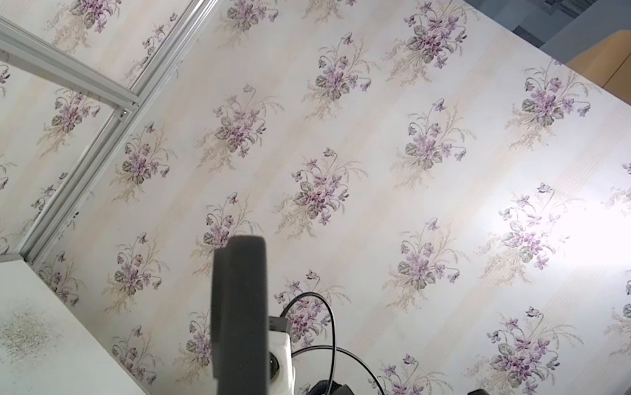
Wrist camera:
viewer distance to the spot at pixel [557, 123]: 83.5cm
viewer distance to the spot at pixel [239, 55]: 84.5cm
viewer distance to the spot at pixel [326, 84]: 84.6cm
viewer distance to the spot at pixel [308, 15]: 84.7cm
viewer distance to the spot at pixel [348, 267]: 83.8cm
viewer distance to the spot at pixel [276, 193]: 84.2cm
